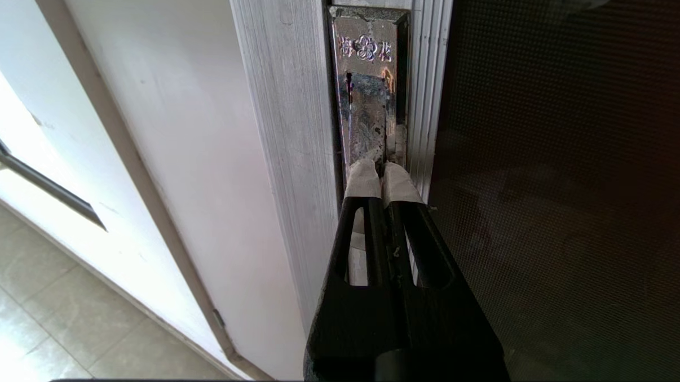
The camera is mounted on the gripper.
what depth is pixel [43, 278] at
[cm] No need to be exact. 189
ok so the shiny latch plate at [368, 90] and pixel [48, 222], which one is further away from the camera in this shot pixel [48, 222]
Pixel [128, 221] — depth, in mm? 1036
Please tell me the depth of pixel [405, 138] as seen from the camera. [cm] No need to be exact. 12
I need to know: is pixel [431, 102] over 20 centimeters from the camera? No
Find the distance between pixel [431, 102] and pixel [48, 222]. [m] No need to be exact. 2.33
